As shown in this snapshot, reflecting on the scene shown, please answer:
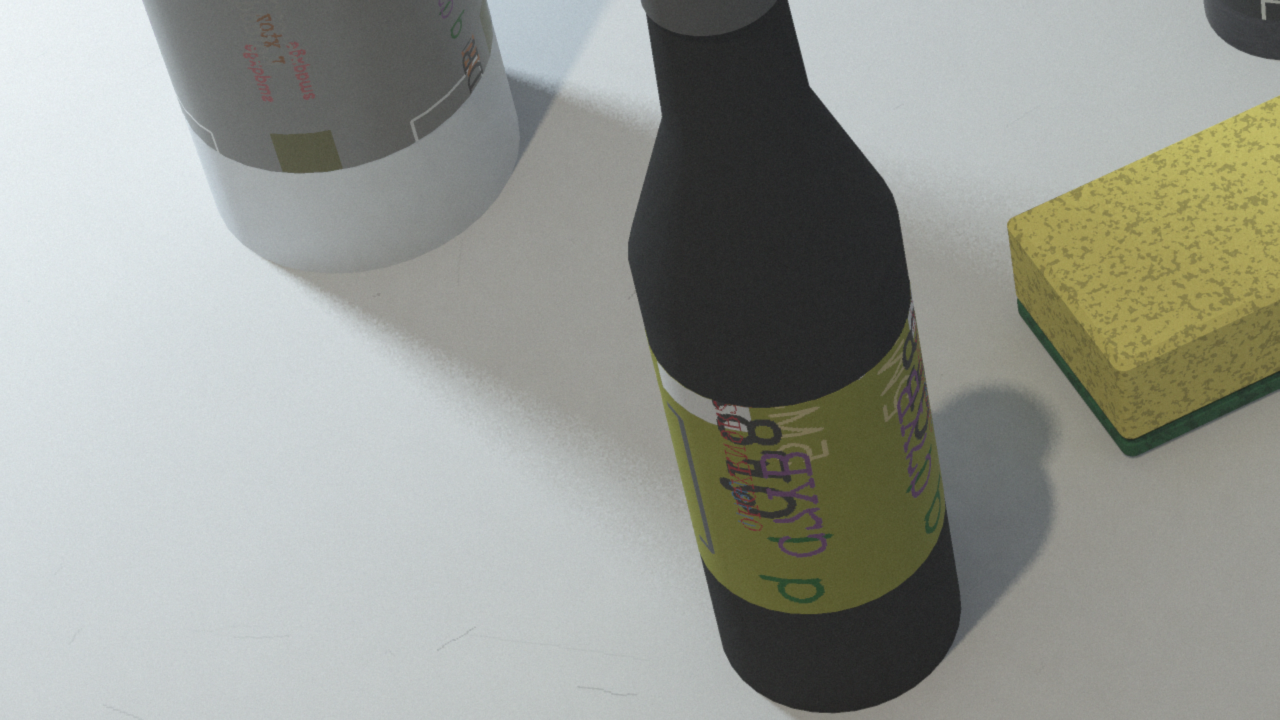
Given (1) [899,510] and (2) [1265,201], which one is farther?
(2) [1265,201]

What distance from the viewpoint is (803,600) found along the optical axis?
0.876 m

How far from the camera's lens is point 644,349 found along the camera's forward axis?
996 millimetres

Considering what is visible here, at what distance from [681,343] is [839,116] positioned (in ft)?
0.772

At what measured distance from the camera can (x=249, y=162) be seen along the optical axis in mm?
1006

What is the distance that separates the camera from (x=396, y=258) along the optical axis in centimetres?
103.0

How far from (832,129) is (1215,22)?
0.265 meters

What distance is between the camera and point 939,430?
0.962 meters

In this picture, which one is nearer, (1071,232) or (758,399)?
(758,399)

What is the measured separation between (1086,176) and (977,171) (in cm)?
3.0

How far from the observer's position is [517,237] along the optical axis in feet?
3.381

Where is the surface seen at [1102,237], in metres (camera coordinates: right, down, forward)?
(0.116, -0.031, 0.947)

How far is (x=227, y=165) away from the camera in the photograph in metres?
1.015

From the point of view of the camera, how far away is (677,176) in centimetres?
79.6

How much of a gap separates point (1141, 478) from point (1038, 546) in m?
0.032

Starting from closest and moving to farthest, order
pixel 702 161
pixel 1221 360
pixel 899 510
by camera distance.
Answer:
pixel 702 161 < pixel 899 510 < pixel 1221 360

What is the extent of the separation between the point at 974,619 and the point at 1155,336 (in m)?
0.082

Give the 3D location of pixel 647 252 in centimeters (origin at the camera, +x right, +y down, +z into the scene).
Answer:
(0.2, -2.3, 81.5)

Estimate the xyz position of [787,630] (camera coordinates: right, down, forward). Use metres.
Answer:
(0.035, 0.064, 0.887)

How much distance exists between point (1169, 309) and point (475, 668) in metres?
0.193

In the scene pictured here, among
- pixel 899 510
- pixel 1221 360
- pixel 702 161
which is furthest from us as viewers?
pixel 1221 360

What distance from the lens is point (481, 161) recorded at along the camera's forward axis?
102.8 centimetres
